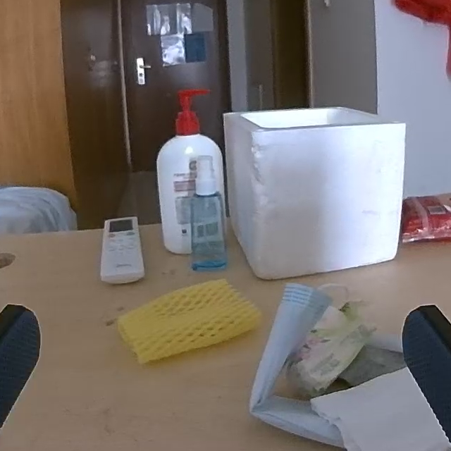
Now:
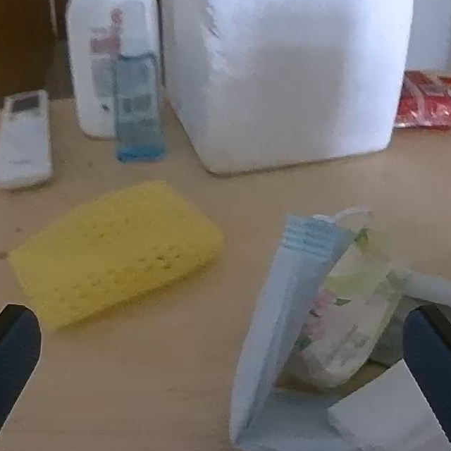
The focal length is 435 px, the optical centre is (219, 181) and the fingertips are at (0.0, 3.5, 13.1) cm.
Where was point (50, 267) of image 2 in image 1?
[145, 325]
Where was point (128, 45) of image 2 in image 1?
[201, 186]
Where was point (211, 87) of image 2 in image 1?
[258, 217]
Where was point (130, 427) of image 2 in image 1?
[190, 415]
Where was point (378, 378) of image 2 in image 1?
[348, 388]
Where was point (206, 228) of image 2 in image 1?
[250, 308]
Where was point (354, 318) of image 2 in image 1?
[331, 350]
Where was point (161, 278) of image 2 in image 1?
[219, 337]
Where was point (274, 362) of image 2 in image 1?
[277, 370]
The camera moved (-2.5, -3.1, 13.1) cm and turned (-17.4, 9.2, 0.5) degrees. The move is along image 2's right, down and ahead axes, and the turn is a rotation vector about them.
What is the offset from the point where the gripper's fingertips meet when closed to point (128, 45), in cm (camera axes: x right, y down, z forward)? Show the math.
Match in image 1: (201, 186)
Lens distortion: small
With the camera's turn undone = (201, 186) rotated by (17.4, -9.2, -0.5) degrees = (126, 49)
Disparity in y = 49 - 45 = 4 px, too small to triangulate
Estimated depth ~ 31.1 cm
Right of the camera ~ -6.8 cm
Down from the camera ~ -10.3 cm
From the fingertips = (right, down, depth) - fingertips = (-6.8, -10.3, 31.1) - (0.0, 3.5, 13.1) = (-6.8, -13.8, 18.0) cm
Between the fingers? no
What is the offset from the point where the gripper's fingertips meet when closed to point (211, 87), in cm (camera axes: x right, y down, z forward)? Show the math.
Match in image 1: (258, 217)
Lens distortion: too large to triangulate
Estimated depth ~ 29.0 cm
Right of the camera = (x - centre x) * depth / focal length = (211 - 219) * 29.0 / 435 = -0.5 cm
Down from the camera = (y - centre y) * depth / focal length = (87 - 181) * 29.0 / 435 = -6.3 cm
From the fingertips = (right, down, depth) - fingertips = (-0.5, -6.3, 29.0) - (0.0, 3.5, 13.1) = (-0.5, -9.8, 15.9) cm
Between the fingers? no
